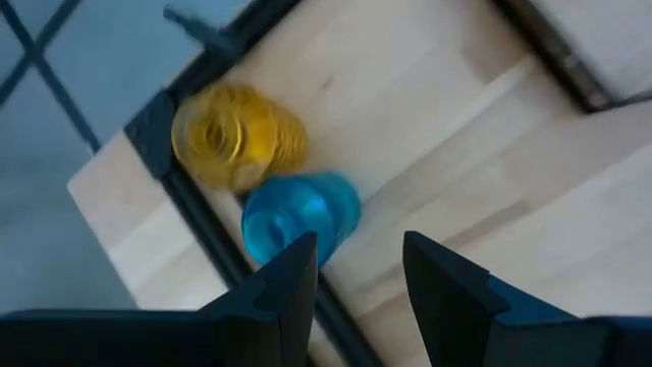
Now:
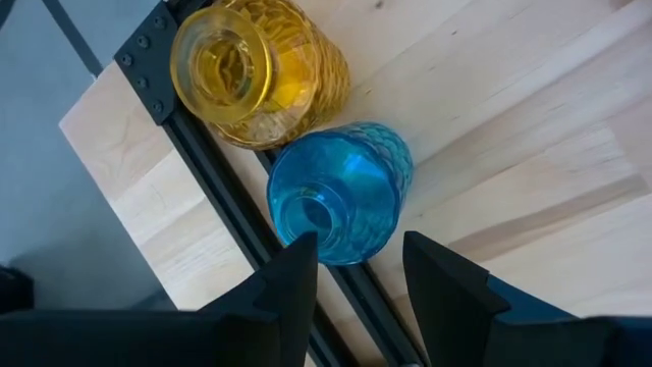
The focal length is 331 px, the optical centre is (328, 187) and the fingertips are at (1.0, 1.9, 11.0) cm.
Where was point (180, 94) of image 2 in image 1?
[179, 153]
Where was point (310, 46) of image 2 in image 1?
[268, 118]
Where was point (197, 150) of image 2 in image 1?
[187, 199]
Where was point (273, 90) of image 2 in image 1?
[243, 148]
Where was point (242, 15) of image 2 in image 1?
[220, 101]
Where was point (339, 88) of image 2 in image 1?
[297, 144]
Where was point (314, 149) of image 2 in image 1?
[276, 188]
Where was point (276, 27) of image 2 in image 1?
[244, 107]
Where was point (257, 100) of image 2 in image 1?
[231, 155]
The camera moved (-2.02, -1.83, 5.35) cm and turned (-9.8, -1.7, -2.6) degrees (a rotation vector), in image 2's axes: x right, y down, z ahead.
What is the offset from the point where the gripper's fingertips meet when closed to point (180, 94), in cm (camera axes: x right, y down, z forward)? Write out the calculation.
Match in image 1: (179, 153)
Lens distortion: small
Without the rotation = (179, 153) rotated by (9.8, 1.7, 2.6) degrees = (189, 88)
Parallax in x = 189 − 180 = 9 px, too small to triangulate
Depth ≈ 13.7 cm
Right of the camera = (x − centre x) × depth ÷ focal length = (180 − 328) × 13.7 ÷ 331 = -6.1 cm
Down from the camera = (y − centre y) × depth ÷ focal length = (94 − 187) × 13.7 ÷ 331 = -3.8 cm
From the fingertips = (right, down, depth) − fingertips = (-6.1, -3.8, 13.7) − (1.0, 1.9, 11.0) = (-7.1, -5.7, 2.7) cm
Would the fingertips close on that exact spot? no
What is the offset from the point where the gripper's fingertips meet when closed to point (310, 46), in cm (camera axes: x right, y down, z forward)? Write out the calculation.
Match in image 1: (268, 118)
Lens distortion: small
Without the rotation = (268, 118) rotated by (9.8, 1.7, 2.6) degrees = (280, 54)
Parallax in x = 280 − 310 = -30 px
Pixels from centre = 280 − 328 = -48 px
Depth = (focal length × move right − pixels from centre × move ahead) ÷ parallax = (331 × (-2.02) − (-48) × 5.35) ÷ (-30) = (-668.62 − (-256.8)) ÷ (-30) = -411.82 ÷ (-30) = 13.7 cm
Right of the camera = (x − centre x) × depth ÷ focal length = (310 − 328) × 13.7 ÷ 331 = -0.7 cm
Down from the camera = (y − centre y) × depth ÷ focal length = (46 − 187) × 13.7 ÷ 331 = -5.8 cm
From the fingertips = (right, down, depth) − fingertips = (-0.7, -5.8, 13.7) − (1.0, 1.9, 11.0) = (-1.7, -7.7, 2.7) cm
Would the fingertips close on that exact spot? no
